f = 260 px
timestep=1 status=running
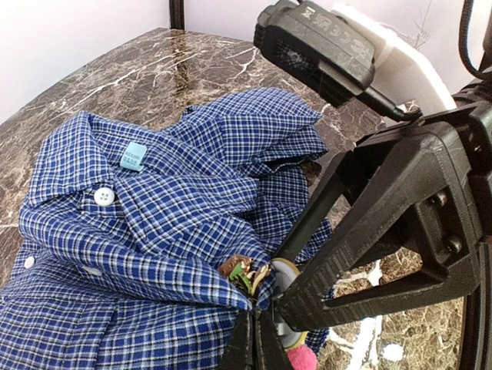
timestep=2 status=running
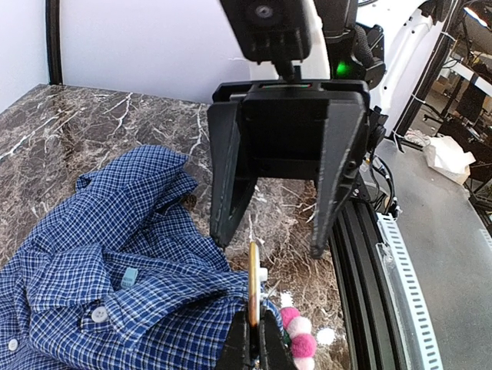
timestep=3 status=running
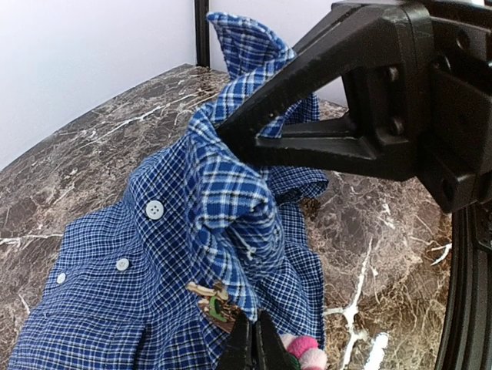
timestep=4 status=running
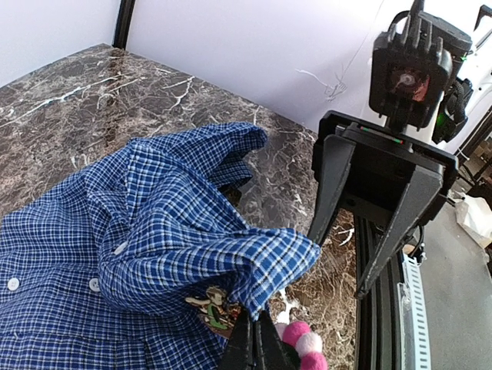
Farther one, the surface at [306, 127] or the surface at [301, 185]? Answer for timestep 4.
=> the surface at [306, 127]
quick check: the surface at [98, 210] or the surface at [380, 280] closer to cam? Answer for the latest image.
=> the surface at [98, 210]
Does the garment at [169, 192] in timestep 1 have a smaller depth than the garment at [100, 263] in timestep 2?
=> yes
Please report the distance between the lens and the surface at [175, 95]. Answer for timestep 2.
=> 64cm
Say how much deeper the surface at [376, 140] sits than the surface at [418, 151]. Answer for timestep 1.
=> 5cm
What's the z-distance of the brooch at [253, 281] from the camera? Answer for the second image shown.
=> 9cm
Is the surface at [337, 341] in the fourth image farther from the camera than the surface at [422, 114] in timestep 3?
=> yes
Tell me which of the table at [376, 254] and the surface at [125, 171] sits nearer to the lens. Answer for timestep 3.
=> the table at [376, 254]
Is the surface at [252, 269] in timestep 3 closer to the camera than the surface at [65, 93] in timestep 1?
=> yes
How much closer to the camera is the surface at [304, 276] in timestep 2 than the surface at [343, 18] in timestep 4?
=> 16cm
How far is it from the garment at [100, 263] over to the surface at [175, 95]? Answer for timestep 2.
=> 53cm
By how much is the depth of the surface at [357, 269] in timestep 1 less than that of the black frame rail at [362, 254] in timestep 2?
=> 15cm
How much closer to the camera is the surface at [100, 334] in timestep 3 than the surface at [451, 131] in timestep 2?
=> 276cm
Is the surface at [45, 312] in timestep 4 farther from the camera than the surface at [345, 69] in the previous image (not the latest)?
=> yes
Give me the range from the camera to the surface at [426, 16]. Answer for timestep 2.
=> 28cm
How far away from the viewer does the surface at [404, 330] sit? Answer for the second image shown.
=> 27cm
